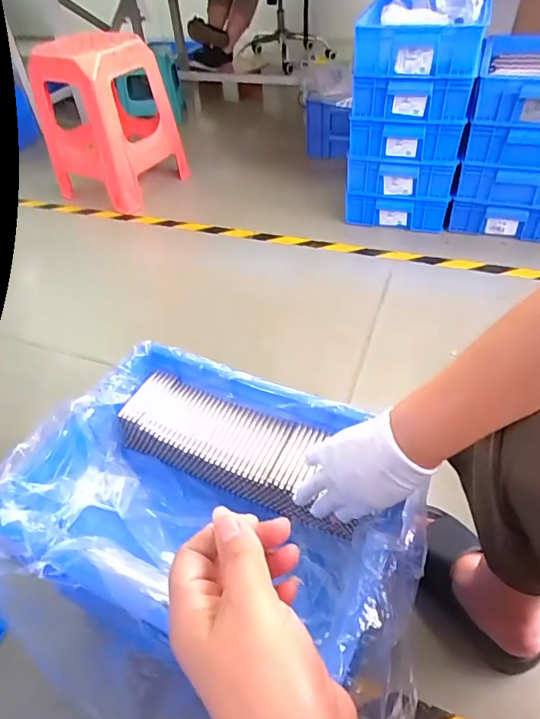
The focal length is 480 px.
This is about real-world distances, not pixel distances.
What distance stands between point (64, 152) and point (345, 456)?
4.723 feet

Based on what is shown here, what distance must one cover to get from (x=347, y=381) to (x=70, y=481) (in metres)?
0.757

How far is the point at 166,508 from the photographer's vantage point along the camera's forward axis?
61.9cm

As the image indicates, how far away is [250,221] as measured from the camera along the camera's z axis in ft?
5.092

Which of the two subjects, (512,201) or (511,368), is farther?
(512,201)

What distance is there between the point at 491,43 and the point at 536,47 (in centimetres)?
12.9

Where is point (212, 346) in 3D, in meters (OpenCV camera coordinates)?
(-0.179, -0.039, 1.483)

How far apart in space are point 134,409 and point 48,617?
257mm

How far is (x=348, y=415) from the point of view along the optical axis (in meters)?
0.583

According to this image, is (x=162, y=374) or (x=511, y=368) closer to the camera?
(x=511, y=368)

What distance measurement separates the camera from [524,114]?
3.710ft

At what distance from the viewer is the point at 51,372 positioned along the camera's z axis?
3.634 feet

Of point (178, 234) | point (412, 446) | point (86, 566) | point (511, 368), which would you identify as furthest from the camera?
point (178, 234)

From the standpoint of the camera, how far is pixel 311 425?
61.0 centimetres

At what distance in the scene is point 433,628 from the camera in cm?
67.5

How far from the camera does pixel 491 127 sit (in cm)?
116.4

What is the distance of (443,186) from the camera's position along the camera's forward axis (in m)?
1.280

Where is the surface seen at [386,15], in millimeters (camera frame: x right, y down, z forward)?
(272, -807, 1123)

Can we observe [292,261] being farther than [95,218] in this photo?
No

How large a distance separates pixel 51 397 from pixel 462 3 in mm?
1319

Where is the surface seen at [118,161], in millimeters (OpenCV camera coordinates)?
(-454, -593, 1430)

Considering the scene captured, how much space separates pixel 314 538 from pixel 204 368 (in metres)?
0.260

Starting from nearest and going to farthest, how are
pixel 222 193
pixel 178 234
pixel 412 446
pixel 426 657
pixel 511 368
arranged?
pixel 511 368, pixel 412 446, pixel 426 657, pixel 178 234, pixel 222 193
